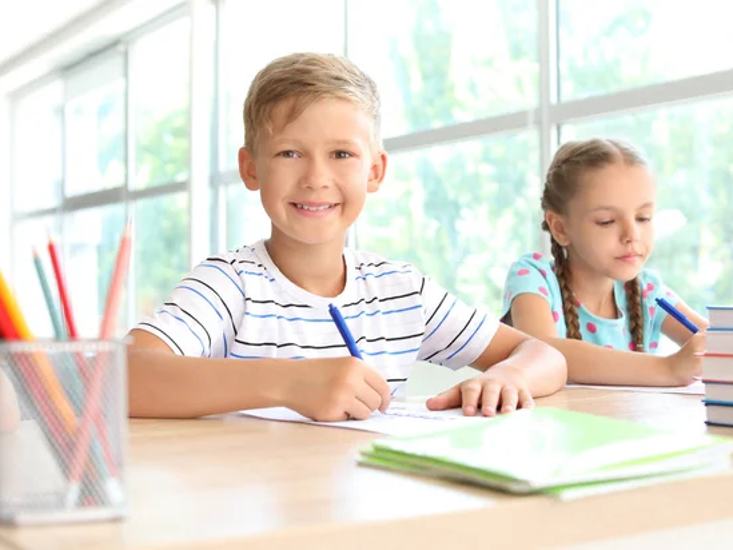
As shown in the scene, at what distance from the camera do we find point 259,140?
153cm

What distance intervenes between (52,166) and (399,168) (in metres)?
4.90

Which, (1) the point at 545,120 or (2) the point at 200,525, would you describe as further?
(1) the point at 545,120

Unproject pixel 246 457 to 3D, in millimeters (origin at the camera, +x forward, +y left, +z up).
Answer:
(750, 88, -133)

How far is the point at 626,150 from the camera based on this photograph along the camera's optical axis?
2.00 metres

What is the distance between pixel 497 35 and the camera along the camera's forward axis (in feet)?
11.8

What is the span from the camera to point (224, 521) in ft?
1.73

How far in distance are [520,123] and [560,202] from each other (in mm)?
1386

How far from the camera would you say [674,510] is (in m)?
0.65

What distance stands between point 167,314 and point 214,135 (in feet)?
14.4

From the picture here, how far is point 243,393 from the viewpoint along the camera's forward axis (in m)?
1.05

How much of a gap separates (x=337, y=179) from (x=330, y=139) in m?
0.06

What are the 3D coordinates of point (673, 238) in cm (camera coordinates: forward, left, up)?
(292, -87, 10)

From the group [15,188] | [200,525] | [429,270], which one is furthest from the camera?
[15,188]

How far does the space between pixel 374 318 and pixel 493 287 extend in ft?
7.17

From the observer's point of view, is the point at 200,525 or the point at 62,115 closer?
the point at 200,525

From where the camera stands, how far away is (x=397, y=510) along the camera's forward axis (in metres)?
0.56

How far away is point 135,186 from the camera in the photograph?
21.8 feet

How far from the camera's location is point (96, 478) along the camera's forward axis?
1.72ft

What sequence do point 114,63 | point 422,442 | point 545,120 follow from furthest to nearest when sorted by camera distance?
1. point 114,63
2. point 545,120
3. point 422,442

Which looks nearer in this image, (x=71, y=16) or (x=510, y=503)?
(x=510, y=503)

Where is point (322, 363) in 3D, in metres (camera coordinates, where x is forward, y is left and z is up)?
(1.05, 0.04, -0.09)

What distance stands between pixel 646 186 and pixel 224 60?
3.99 metres
